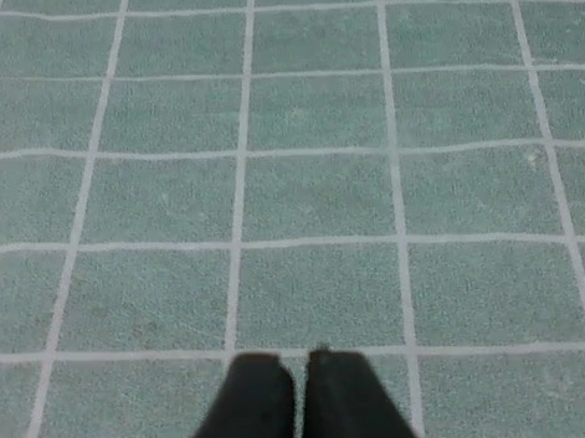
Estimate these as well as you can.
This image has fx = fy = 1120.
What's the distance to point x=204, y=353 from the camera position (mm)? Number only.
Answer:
300
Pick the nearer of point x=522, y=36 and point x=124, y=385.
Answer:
point x=124, y=385
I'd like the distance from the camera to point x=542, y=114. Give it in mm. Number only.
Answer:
364
